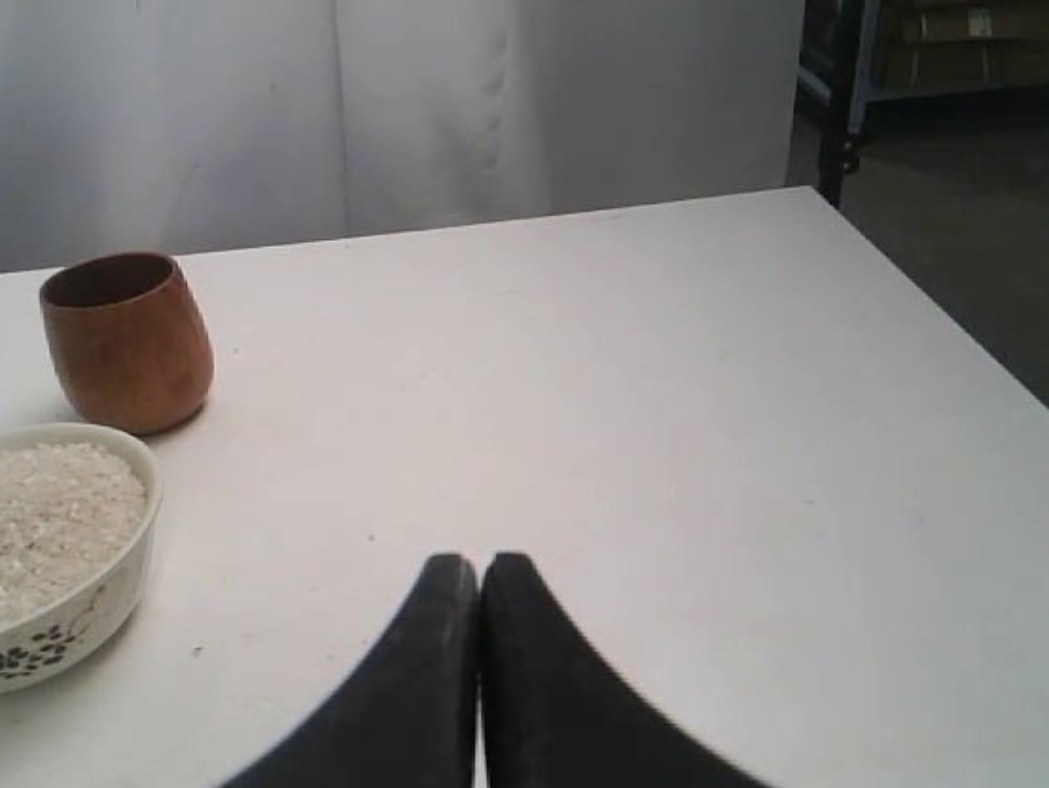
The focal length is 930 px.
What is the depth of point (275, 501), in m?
0.42
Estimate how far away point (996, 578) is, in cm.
35.3
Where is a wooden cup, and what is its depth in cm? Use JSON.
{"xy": [131, 351], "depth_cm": 43.5}
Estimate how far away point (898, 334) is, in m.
0.50
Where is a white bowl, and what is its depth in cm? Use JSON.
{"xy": [17, 654], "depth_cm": 30.4}
